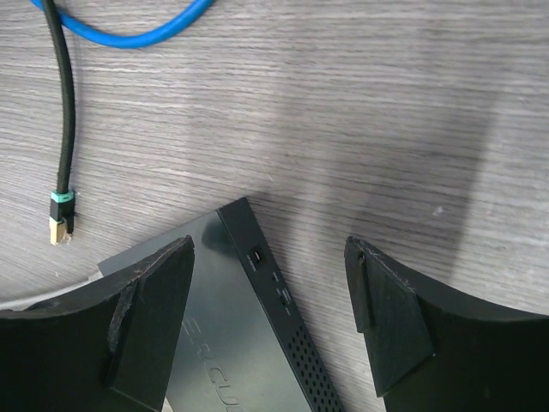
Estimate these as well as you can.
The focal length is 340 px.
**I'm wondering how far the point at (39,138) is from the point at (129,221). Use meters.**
0.091 meters

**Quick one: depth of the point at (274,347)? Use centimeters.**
15.6 centimeters

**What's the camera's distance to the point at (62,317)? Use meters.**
0.060 meters

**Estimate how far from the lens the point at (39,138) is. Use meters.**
0.228 meters

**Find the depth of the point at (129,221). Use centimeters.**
21.1 centimeters

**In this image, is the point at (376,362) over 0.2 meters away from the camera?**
No

